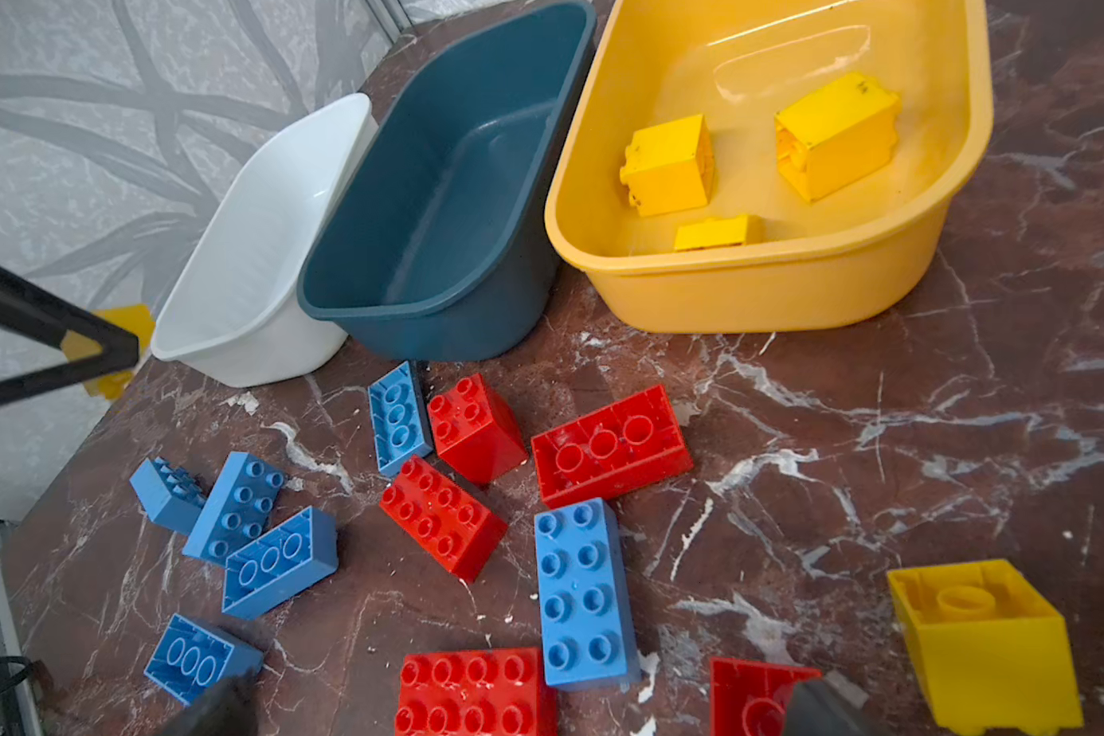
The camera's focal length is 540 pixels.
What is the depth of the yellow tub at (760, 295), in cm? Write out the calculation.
Real size ≈ 16.9 cm
Opposite edges: (573, 123), (992, 123)
Apparent size = 992 - 573 = 419 px
Distance = focal length × real size / apparent size = 540 × 16.9 / 419 = 21.8 cm
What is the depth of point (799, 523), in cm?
20.3
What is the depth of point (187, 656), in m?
0.292
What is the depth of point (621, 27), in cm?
31.5
